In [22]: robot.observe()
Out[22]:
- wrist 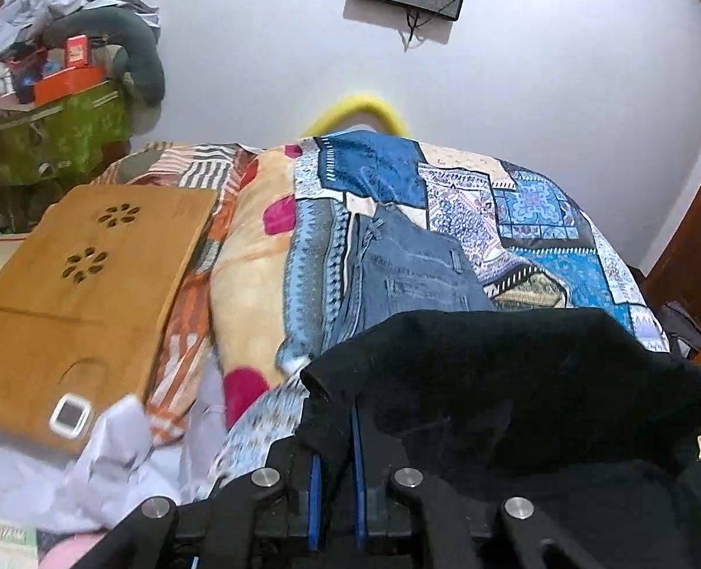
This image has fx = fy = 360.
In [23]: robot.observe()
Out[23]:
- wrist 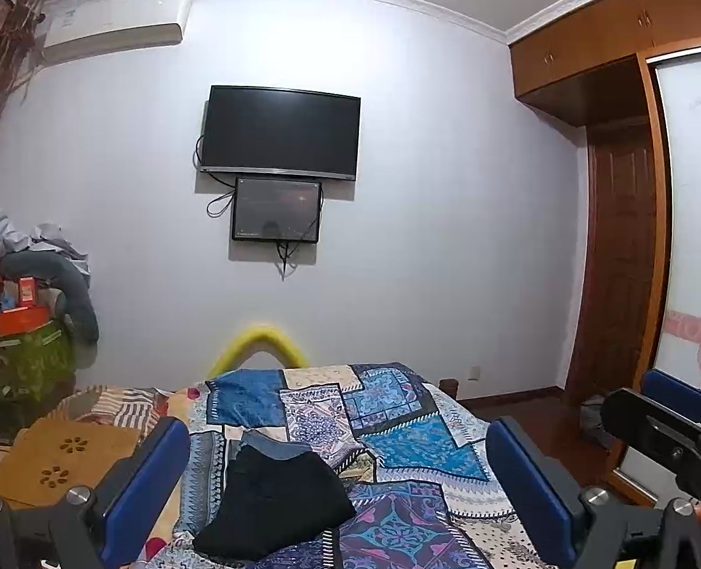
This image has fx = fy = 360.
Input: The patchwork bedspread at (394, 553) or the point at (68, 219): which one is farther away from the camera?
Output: It's the point at (68, 219).
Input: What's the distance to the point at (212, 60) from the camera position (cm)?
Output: I'd say 144.9 centimetres.
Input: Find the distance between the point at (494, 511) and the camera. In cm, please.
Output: I'd estimate 53.3 centimetres.
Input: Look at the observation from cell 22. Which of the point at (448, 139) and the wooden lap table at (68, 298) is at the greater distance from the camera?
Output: The farther one is the point at (448, 139).
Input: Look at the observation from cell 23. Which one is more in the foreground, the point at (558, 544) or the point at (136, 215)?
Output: The point at (558, 544) is nearer.
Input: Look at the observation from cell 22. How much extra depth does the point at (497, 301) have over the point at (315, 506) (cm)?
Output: Something like 43.4 centimetres.
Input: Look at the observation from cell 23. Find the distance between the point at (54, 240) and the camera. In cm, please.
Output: I'd estimate 121.7 centimetres.
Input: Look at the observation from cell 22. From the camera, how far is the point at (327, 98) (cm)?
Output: 130.7 centimetres or so.
